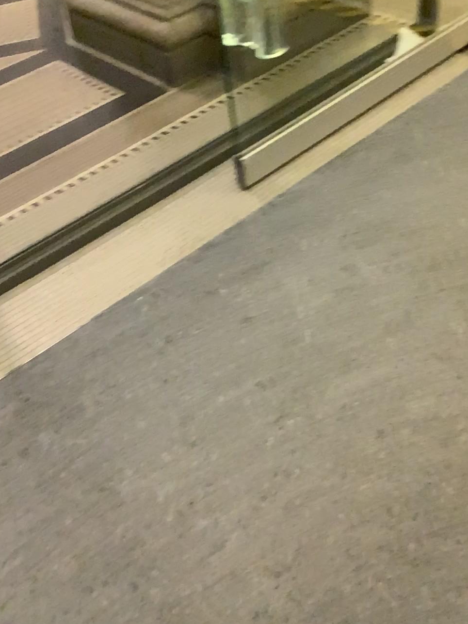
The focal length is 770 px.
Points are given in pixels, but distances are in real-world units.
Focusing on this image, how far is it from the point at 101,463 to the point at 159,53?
66.9 inches

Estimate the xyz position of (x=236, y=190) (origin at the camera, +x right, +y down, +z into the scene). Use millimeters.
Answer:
(7, -368, 2332)

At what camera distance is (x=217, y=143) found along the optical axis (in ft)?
8.37

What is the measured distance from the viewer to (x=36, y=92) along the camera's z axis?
292cm

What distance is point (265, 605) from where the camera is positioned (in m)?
1.40

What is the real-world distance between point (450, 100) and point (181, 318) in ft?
4.30

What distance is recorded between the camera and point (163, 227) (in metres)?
2.25

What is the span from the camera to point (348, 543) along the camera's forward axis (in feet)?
4.79

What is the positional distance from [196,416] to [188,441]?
7cm

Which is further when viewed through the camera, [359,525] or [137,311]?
[137,311]

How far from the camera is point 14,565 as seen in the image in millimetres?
1520

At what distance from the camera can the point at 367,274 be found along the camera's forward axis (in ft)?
6.55

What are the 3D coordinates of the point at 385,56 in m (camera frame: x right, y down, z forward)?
(0.56, -0.95, 2.82)

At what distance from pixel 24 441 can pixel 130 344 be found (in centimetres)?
35

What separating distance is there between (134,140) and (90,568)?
1.60m

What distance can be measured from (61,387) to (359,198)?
101 centimetres

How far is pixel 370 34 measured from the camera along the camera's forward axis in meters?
3.00

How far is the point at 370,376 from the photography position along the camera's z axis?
1745 mm

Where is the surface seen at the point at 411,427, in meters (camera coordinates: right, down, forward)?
(0.38, 0.25, 1.63)
